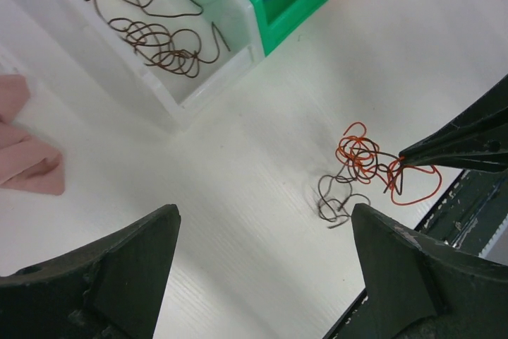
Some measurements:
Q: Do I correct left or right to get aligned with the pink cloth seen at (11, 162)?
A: left
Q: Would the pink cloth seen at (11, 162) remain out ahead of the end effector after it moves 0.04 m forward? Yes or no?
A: yes
